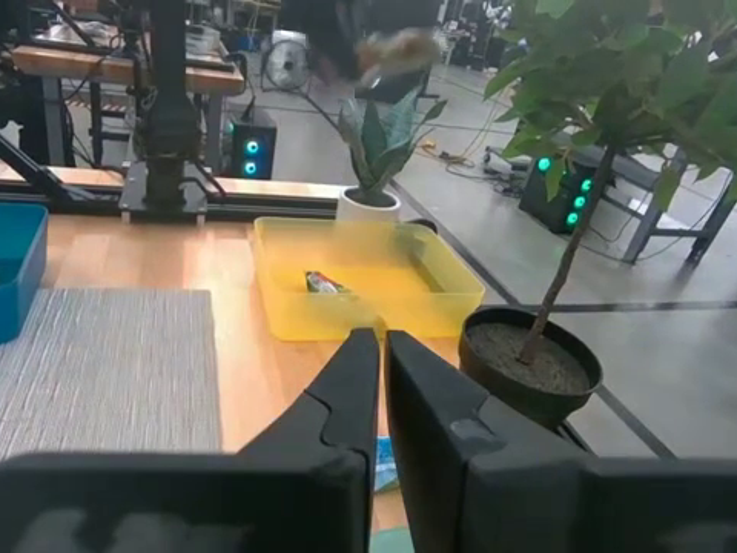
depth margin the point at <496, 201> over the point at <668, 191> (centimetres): 362.8
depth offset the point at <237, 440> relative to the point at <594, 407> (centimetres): -155.3
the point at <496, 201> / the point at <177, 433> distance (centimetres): 381.0
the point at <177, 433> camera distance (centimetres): 39.4
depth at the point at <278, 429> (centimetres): 6.3
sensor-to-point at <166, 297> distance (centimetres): 55.7
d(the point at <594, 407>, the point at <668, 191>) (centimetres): 184.8
